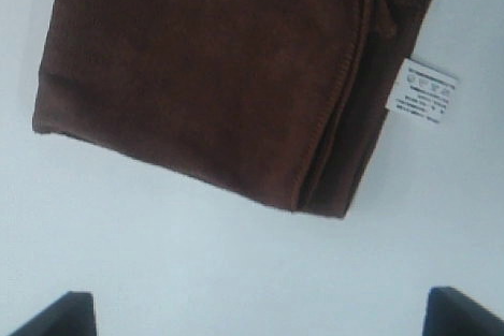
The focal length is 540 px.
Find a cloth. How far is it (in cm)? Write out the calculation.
Pixel: (233, 69)
Opposite edges: (53, 12), (391, 86)
Size in pixels = √((391 − 53)² + (86 − 12)²) = 346 px
Actual size ≈ 17.0 cm
Depth = focal length × actual size ÷ size in pixels = 540 × 17.0 ÷ 346 = 26.5 cm
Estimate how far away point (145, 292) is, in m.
0.301
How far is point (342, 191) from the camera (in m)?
0.269
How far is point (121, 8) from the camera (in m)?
0.265
